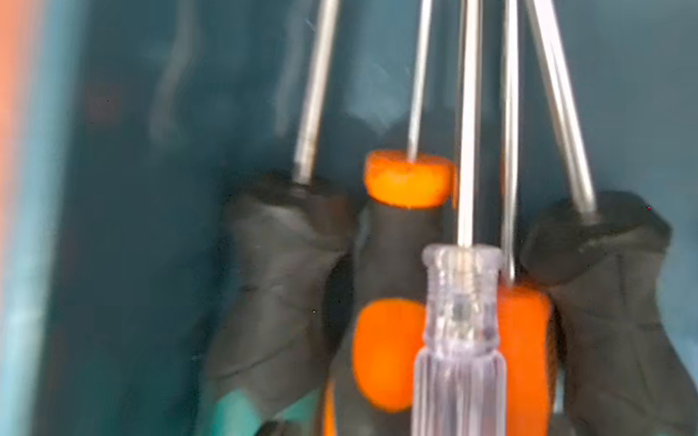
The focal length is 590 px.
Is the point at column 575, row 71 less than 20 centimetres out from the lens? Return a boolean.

True

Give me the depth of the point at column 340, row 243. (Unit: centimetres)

11.7 centimetres.

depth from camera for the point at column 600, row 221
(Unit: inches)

4.2 inches.

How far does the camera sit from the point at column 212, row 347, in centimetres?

12.9 centimetres.

